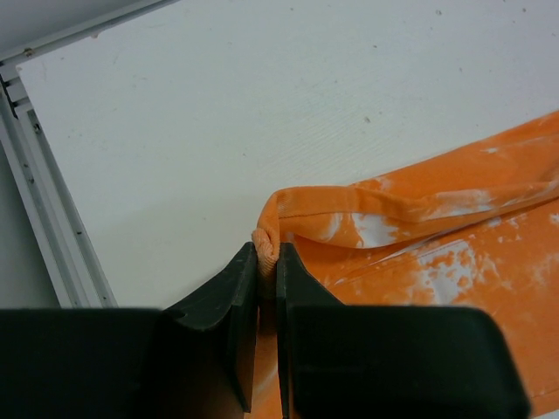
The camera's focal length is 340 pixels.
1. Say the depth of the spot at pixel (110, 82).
roughly 362 mm
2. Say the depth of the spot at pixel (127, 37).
roughly 379 mm
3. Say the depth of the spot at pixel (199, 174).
roughly 336 mm
